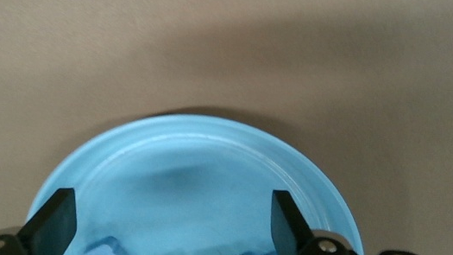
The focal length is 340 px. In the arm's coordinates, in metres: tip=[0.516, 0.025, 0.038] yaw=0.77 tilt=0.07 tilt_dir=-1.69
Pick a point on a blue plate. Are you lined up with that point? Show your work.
Blue plate: at (179, 186)
Spot straight below the gripper: (181, 175)
Error right in the picture ≈ -0.001 m
Error up in the picture ≈ -0.007 m
Picture right, in the arm's axes = (cos(yaw), sin(yaw)) = (cos(0.77), sin(0.77)) = (0.718, 0.696)
Picture up, in the arm's axes = (-sin(yaw), cos(yaw)) = (-0.696, 0.718)
Move = error right × picture right + error up × picture up = -0.001 × (0.718, 0.696) + (-0.007) × (-0.696, 0.718) = (0.004, -0.006) m
Goal = tip + move = (0.516, 0.025) + (0.004, -0.006) = (0.520, 0.019) m
Distance to move = √(0.004² + (-0.006)²) = 0.007 m
Lined up (within 0.02 m)? 0.007 < 0.02, so yes
